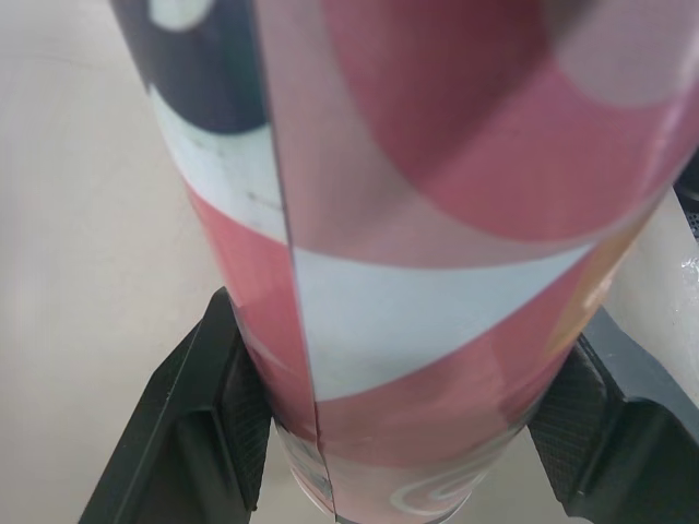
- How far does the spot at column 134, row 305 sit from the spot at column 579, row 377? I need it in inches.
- 5.3 in
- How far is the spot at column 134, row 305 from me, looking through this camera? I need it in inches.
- 5.6 in
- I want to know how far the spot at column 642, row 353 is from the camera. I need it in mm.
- 62 mm
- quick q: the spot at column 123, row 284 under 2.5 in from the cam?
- No
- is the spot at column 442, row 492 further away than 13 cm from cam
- No
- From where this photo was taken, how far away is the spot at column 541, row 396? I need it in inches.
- 2.7 in
